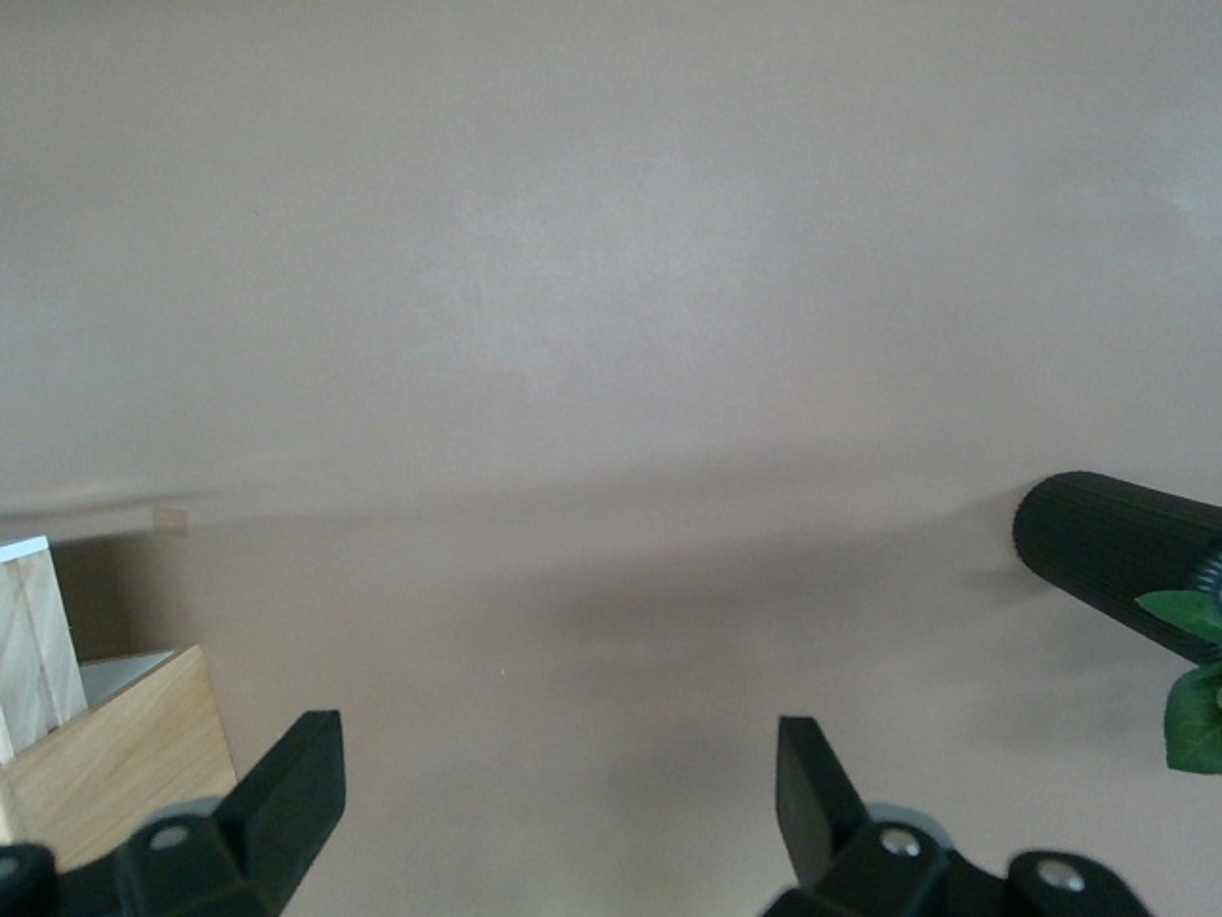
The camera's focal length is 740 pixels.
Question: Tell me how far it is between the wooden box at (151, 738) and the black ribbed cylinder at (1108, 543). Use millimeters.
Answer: 701

